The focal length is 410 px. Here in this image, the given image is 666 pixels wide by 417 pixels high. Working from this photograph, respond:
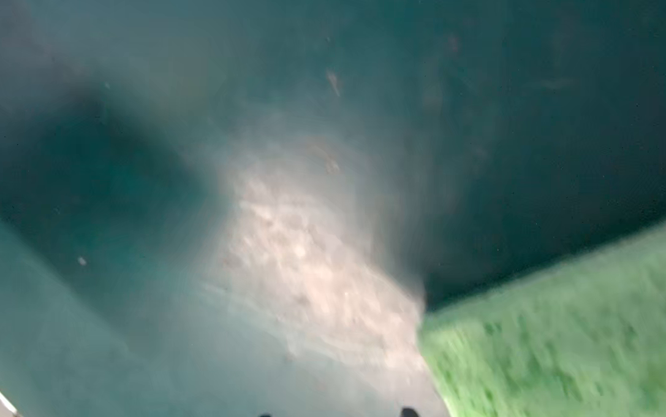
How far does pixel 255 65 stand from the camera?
14.4 cm

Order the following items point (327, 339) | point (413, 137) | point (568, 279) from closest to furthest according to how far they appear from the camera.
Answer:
1. point (568, 279)
2. point (413, 137)
3. point (327, 339)

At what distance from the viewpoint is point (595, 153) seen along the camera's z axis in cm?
11.9

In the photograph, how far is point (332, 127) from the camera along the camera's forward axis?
140 mm

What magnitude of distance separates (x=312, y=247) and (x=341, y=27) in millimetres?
71

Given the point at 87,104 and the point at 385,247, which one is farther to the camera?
the point at 87,104

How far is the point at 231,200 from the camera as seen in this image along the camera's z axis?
0.514 feet

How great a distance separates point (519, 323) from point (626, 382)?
0.090ft

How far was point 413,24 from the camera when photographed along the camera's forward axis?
12.7 cm

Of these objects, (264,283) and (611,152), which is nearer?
(611,152)

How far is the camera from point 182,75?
15.3 cm

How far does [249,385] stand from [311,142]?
0.315ft

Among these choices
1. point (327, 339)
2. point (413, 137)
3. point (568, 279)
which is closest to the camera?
point (568, 279)

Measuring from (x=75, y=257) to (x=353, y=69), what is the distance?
147 mm

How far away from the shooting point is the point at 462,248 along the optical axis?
13.4cm

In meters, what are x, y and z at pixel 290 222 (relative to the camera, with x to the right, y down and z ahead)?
(-0.015, 0.004, 0.151)

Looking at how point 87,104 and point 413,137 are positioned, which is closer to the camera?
point 413,137

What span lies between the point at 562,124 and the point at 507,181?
0.83 inches

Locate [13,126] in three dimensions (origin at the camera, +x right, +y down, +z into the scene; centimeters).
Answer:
(-14.3, -3.5, 18.3)

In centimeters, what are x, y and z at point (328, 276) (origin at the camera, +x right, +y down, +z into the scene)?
(-0.2, 2.3, 15.0)

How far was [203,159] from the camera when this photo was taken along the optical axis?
157mm

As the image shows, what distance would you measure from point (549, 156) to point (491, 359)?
0.189 feet

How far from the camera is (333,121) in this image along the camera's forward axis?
5.49 inches
